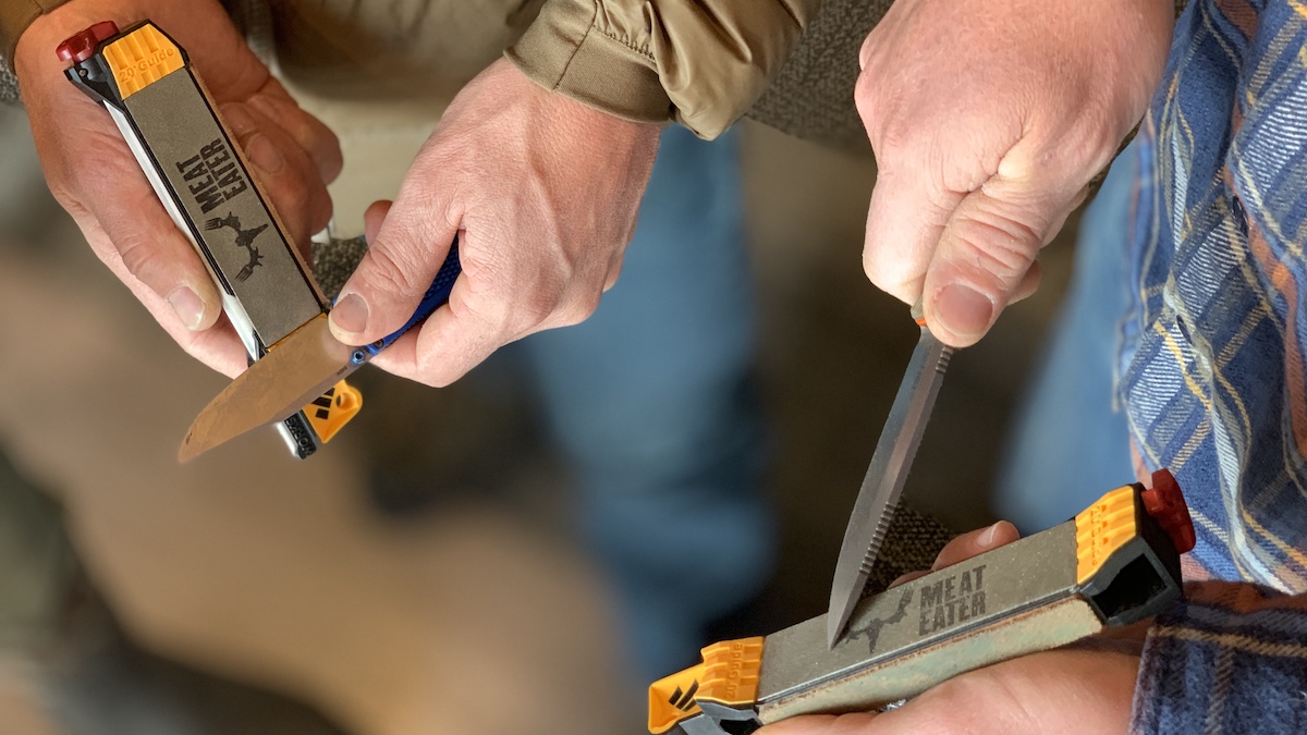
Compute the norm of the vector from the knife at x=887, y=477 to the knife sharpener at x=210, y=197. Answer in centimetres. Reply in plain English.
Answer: In the real scene, the knife at x=887, y=477 and the knife sharpener at x=210, y=197 are separated by 25.6 cm, point to point.
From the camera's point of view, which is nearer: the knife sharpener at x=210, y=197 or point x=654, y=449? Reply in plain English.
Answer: Comparing the knife sharpener at x=210, y=197 and point x=654, y=449, the smaller distance from the camera belongs to the knife sharpener at x=210, y=197.
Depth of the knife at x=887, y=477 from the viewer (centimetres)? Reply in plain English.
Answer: Seen from the camera, the knife at x=887, y=477 lies at a depth of 43.4 cm.
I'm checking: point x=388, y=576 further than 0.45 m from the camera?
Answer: yes
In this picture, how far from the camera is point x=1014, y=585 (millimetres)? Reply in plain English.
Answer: Point x=1014, y=585 lies at roughly 390 mm from the camera.
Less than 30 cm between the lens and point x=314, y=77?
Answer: no
